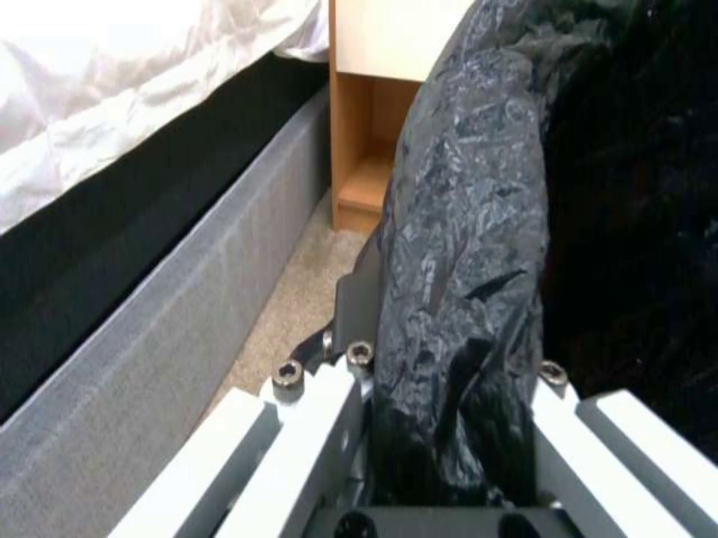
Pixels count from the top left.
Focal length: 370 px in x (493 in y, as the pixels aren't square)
Can you estimate how far point <429, 118> is from the black liner near <464, 299> in mm? A rough figure will do.
=> 45
